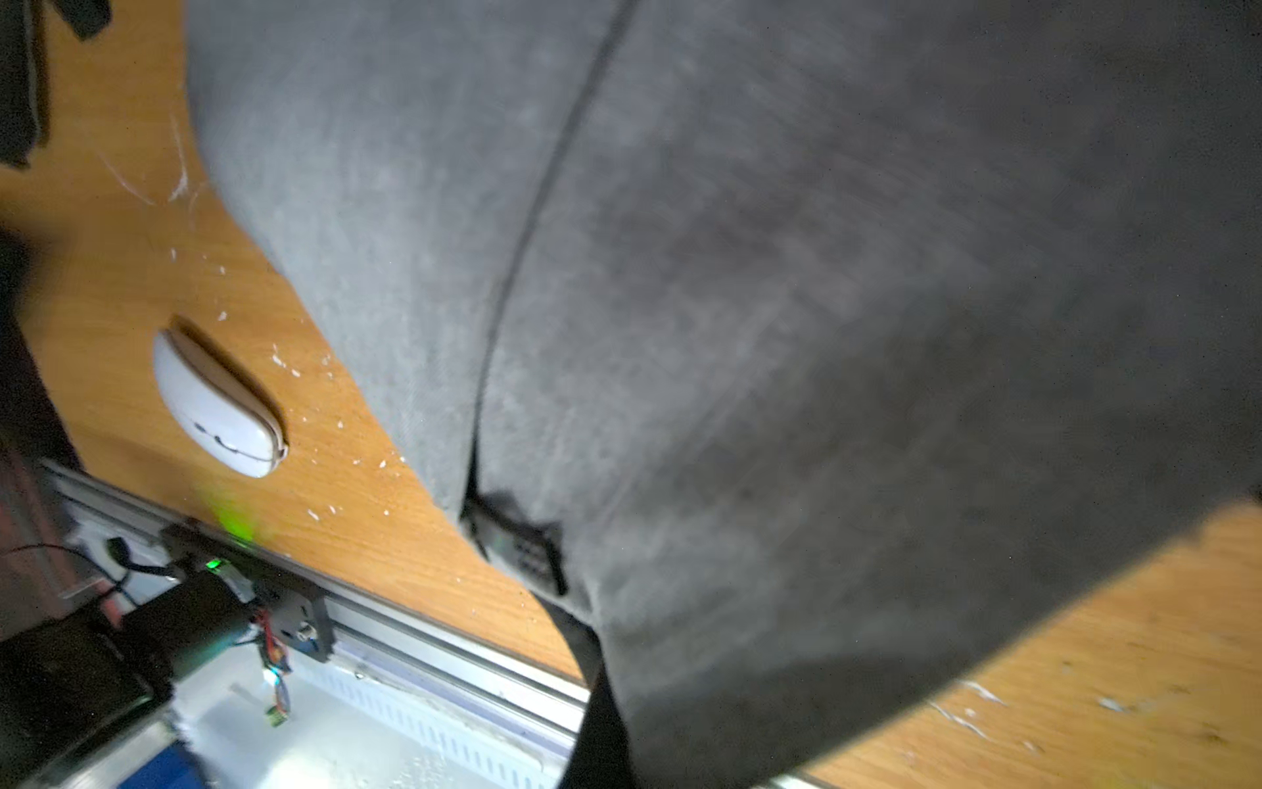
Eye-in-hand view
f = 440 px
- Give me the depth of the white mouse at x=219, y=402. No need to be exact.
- around 0.28 metres
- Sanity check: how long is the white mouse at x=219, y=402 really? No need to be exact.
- around 0.10 metres
